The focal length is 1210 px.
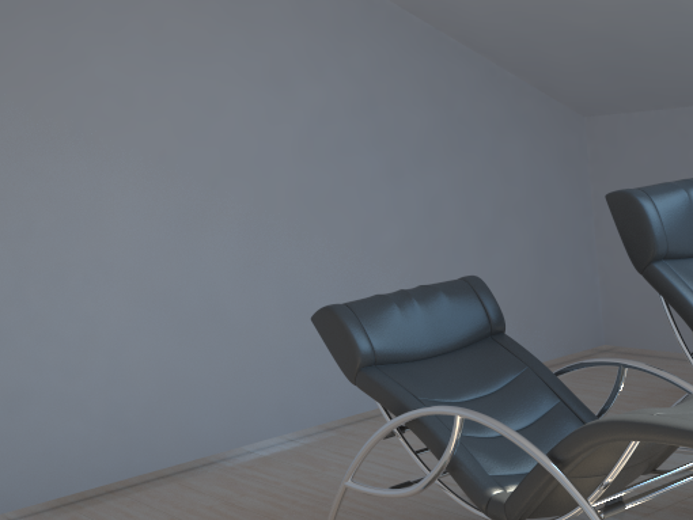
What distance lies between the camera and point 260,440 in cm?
625

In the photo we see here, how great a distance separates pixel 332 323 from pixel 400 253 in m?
2.38

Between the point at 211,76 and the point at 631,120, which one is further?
the point at 631,120

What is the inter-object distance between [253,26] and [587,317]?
2.89 m

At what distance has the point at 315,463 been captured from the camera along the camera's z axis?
5.85m

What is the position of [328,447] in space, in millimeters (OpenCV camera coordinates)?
(-92, 954, 6128)

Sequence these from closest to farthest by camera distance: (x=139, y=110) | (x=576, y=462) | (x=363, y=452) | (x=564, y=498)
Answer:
(x=576, y=462) < (x=564, y=498) < (x=363, y=452) < (x=139, y=110)

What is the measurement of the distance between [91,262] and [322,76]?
5.28ft

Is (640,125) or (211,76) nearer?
(211,76)

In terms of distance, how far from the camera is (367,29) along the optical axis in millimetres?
6569

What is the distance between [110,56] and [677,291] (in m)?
2.92

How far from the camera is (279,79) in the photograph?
20.6ft

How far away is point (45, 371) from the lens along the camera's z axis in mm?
5604

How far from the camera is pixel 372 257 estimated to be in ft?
21.7

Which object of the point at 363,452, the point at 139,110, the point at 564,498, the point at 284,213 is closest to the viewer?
the point at 564,498

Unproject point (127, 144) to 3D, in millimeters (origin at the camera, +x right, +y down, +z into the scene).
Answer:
(-1040, -548, 5804)

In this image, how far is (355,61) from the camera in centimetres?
653

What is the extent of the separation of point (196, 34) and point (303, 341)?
65.6 inches

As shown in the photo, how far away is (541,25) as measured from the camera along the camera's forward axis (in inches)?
250

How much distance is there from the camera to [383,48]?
21.8 ft

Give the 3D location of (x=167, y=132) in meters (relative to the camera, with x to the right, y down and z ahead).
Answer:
(-0.86, -0.62, 5.92)

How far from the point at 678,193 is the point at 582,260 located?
10.0ft

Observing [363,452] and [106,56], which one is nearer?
[363,452]
